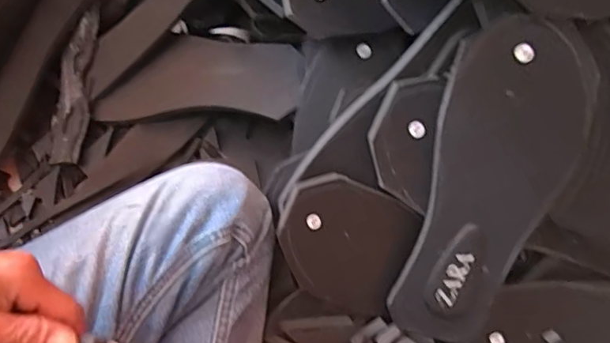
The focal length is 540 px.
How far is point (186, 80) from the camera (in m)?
0.538
